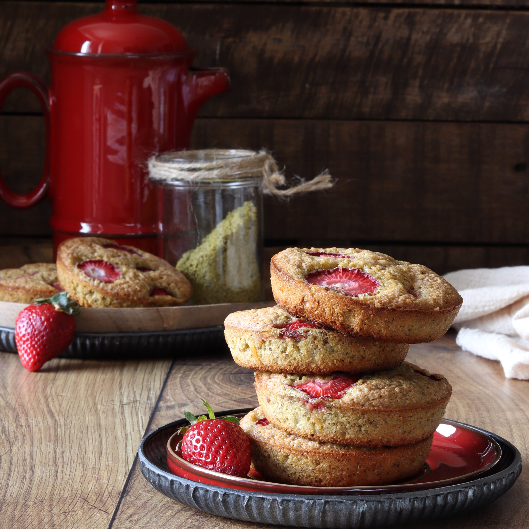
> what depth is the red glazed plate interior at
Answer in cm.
~48.7 cm
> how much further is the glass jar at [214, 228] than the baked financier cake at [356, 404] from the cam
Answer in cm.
~26.8 cm
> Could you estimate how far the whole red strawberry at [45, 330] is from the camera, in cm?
~64.8 cm
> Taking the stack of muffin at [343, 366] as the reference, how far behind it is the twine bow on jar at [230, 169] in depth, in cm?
~23.7 cm
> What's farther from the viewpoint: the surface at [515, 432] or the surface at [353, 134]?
The surface at [353, 134]
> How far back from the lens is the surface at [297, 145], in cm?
~94.2 cm
